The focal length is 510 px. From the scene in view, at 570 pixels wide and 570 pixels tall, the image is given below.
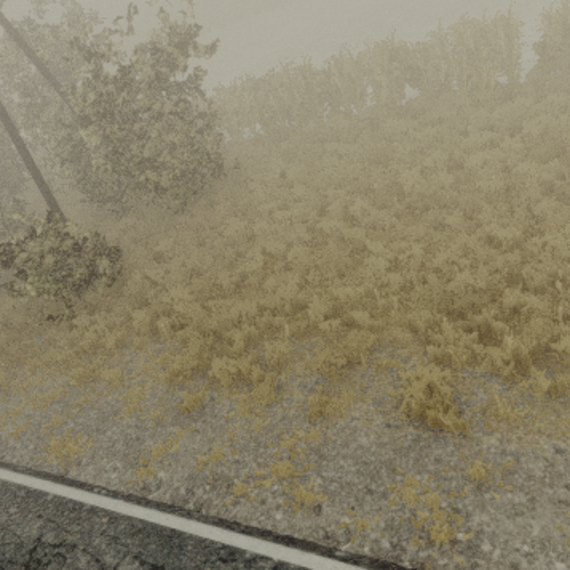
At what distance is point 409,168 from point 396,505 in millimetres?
8638

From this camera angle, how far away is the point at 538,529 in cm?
576

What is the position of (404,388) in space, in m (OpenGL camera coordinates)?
(1.70, -1.49, -7.71)

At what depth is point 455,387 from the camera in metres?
7.48

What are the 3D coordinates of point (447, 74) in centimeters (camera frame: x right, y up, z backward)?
(475, 629, -1550)

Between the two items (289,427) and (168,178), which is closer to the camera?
(289,427)

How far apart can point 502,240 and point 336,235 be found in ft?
11.1

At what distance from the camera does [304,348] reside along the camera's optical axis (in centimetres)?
906

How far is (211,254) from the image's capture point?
12.6m

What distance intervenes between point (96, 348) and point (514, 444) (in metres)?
8.30

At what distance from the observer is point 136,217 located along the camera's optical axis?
52.0 ft

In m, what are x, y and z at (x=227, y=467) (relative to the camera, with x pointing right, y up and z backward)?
(-0.88, -2.65, -7.53)

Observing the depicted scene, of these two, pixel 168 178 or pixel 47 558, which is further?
pixel 168 178

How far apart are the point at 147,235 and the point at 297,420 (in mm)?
8512

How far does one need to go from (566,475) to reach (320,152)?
11.3m

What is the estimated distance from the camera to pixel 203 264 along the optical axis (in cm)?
1230

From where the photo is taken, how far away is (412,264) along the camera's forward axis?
9.71 metres

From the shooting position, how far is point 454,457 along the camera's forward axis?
6.66 m

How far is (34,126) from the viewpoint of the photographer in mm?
17080

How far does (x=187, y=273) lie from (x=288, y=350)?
4671 millimetres

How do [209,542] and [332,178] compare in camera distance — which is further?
[332,178]

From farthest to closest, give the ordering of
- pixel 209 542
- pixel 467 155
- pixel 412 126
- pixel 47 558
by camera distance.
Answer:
pixel 412 126, pixel 467 155, pixel 47 558, pixel 209 542

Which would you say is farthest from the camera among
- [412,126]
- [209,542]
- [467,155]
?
[412,126]
